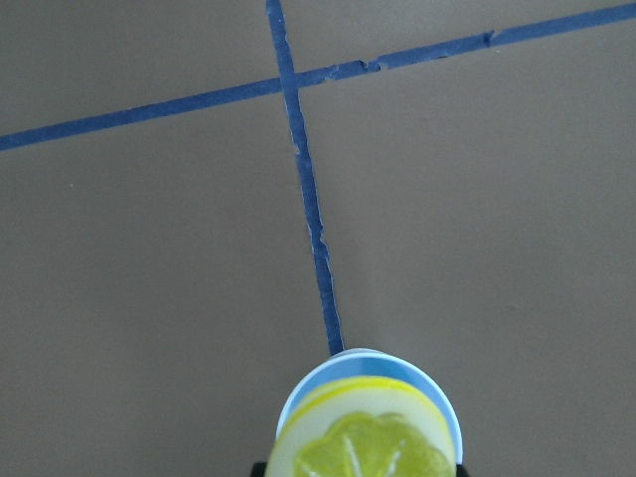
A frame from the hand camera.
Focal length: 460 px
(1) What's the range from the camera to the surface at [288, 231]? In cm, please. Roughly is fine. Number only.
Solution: 29
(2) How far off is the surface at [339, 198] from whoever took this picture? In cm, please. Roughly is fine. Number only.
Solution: 29
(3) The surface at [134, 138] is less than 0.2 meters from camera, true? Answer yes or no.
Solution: No.
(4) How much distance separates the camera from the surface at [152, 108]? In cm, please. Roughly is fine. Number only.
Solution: 30
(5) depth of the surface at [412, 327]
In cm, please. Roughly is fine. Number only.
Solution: 28
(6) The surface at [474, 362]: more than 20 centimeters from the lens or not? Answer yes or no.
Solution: Yes.
